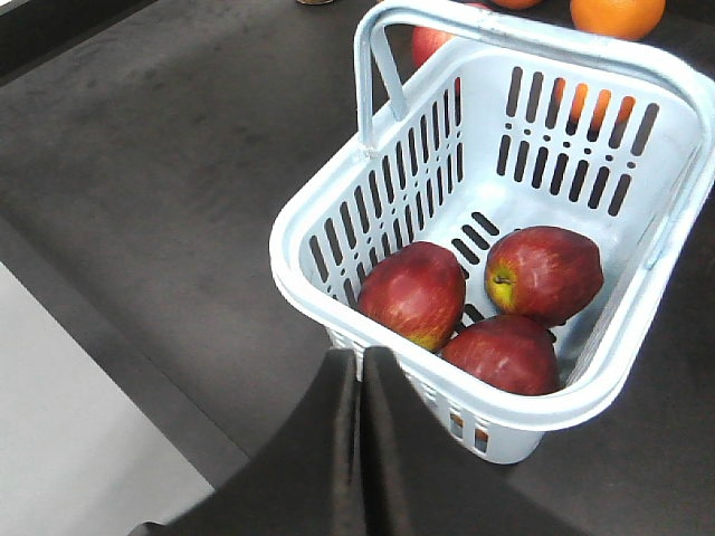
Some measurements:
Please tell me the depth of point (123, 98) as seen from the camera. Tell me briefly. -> 662mm from the camera.
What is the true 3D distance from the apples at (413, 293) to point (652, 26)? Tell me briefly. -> Estimated: 399mm.
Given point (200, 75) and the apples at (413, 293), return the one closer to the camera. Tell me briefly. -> Should be the apples at (413, 293).
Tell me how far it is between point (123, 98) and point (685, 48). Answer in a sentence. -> The distance is about 639mm.
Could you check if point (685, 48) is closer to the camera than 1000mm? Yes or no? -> Yes.
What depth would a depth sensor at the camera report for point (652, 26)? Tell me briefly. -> 551mm from the camera.
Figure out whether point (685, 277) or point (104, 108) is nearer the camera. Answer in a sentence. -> The closer one is point (685, 277).
